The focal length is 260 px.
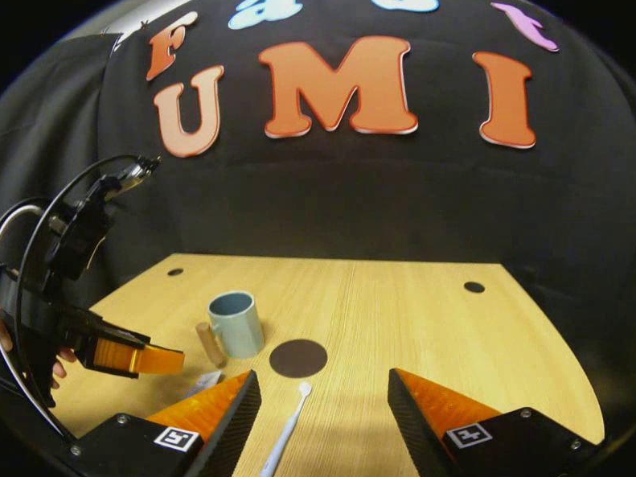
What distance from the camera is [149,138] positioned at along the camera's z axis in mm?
667

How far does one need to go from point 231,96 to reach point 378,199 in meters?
0.493

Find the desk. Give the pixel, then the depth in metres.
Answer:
(413,327), 0.372 metres

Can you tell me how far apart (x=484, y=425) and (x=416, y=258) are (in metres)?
0.602

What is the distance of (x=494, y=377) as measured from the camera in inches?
9.20

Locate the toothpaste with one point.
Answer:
[203, 384]

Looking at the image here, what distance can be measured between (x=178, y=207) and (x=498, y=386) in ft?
3.012

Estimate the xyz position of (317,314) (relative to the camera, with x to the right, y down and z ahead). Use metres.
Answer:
(-0.001, 0.151, 0.439)

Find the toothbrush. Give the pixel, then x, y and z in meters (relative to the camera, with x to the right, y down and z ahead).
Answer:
[286, 432], at (-0.034, 0.232, 0.201)

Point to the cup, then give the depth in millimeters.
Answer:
[235, 324], 317 millimeters

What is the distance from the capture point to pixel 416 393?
9.7cm

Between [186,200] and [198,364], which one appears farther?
[186,200]

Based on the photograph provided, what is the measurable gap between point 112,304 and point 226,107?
663 mm

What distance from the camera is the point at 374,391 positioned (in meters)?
0.255

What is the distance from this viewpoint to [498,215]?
0.520 m

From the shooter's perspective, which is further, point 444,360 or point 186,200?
point 186,200

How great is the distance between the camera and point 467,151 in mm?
486

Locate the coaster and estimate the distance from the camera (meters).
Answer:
[298,357], 0.329 meters

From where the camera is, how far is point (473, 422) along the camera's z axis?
0.203ft

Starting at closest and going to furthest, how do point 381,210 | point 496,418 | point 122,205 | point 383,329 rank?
point 496,418 < point 383,329 < point 381,210 < point 122,205

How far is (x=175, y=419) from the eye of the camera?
7.0 centimetres

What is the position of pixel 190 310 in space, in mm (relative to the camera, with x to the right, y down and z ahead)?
(-269, 165, 478)
